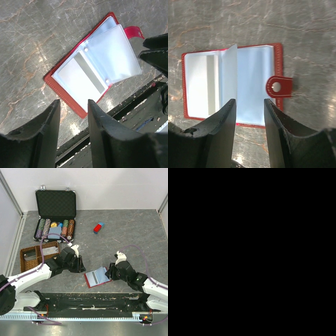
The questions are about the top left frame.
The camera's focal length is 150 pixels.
### To pick up the pale credit card at column 81, row 75, how wide is it across? Give it in cm. Just the number.
5.7

### What's the depth of the pale credit card at column 81, row 75 in this frame? Give it in cm. Just the number.
24.5

